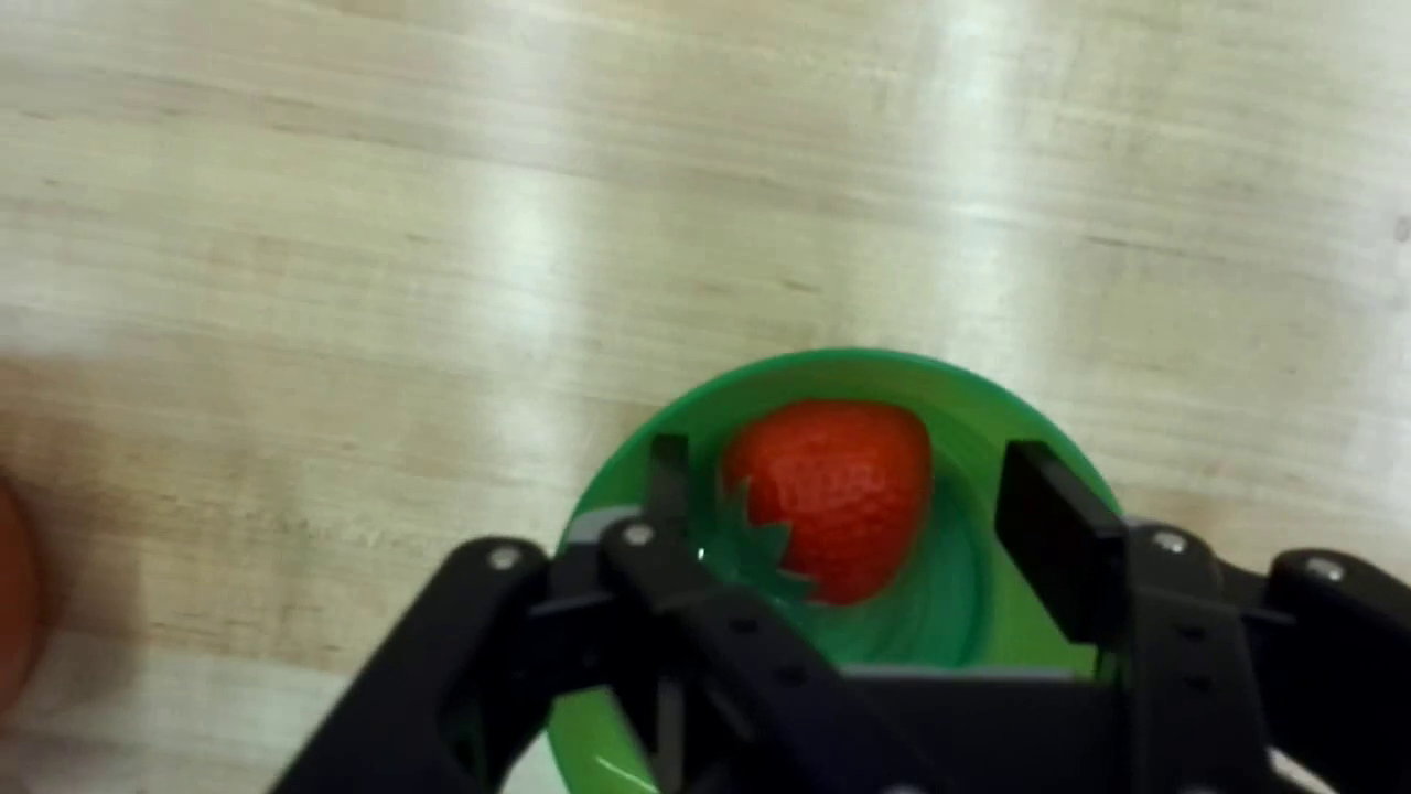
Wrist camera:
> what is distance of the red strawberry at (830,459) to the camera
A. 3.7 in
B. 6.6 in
B. 6.6 in
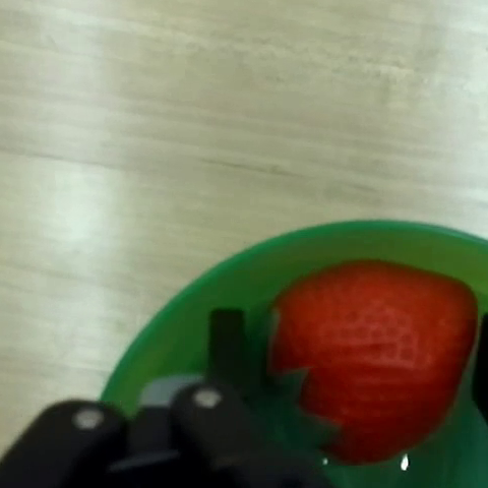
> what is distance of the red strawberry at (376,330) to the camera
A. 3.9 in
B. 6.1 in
B. 6.1 in
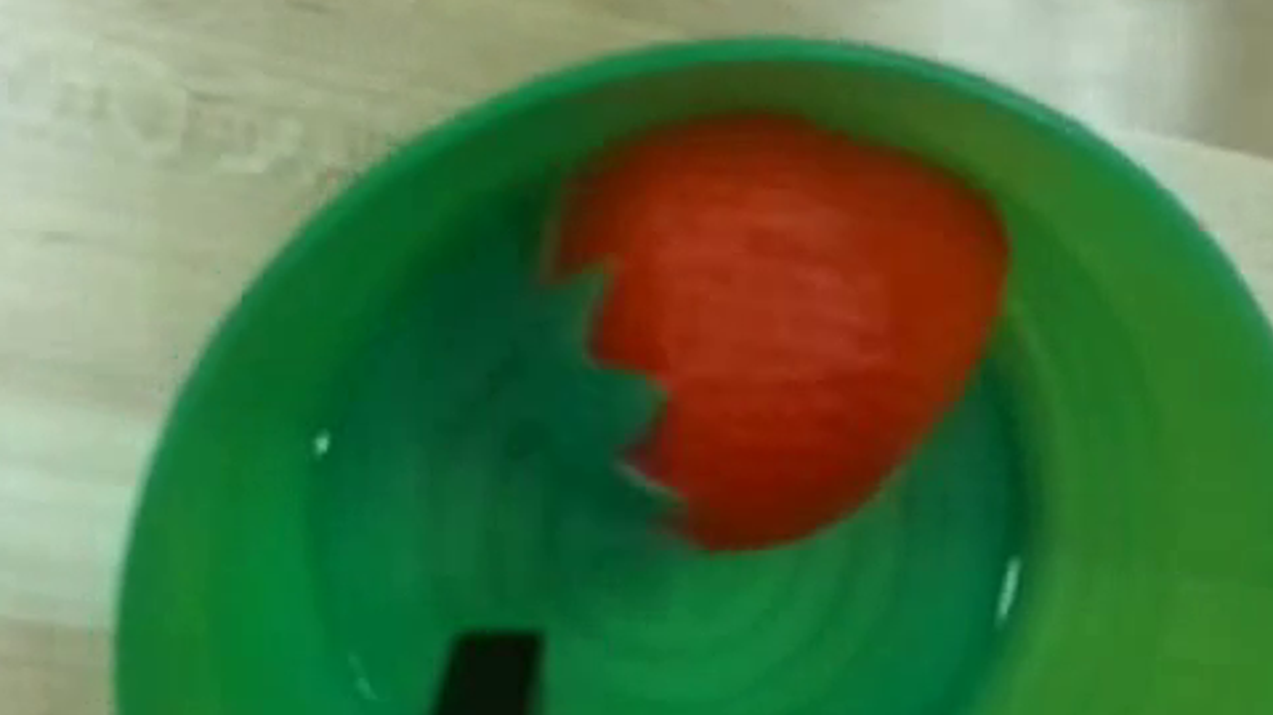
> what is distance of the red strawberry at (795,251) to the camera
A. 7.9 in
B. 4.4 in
A. 7.9 in
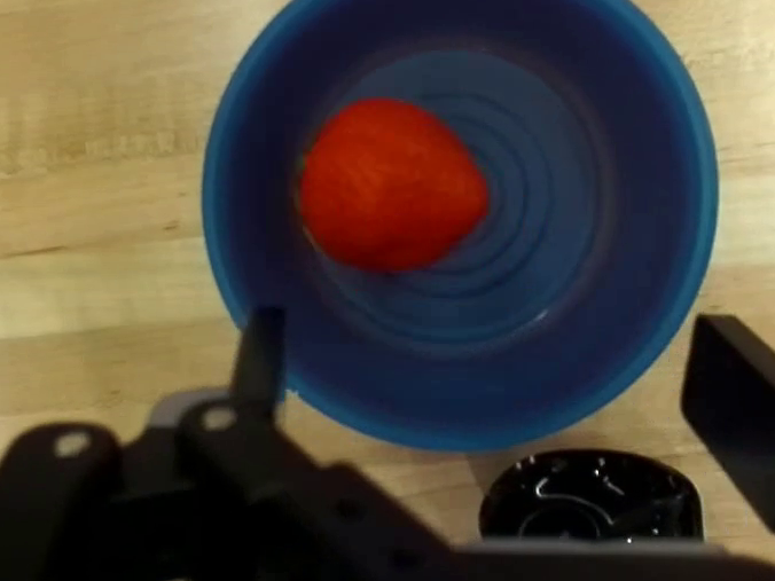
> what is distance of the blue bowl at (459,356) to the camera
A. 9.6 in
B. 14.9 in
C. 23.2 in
A. 9.6 in
